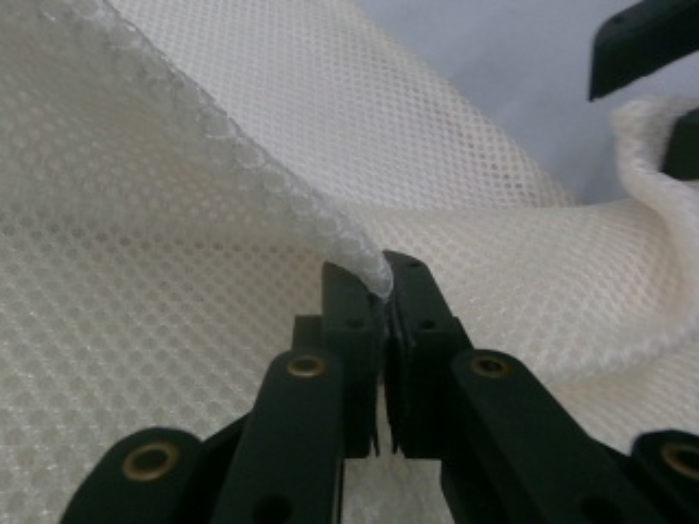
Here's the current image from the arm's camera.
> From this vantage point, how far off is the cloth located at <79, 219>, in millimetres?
110
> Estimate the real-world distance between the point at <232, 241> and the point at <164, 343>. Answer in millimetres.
34
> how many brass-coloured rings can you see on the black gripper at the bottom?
four
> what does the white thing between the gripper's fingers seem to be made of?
mesh fabric
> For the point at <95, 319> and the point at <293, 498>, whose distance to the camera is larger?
point at <95, 319>
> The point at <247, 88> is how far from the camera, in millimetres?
220
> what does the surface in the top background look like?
a plain, pale bluish-grey surface
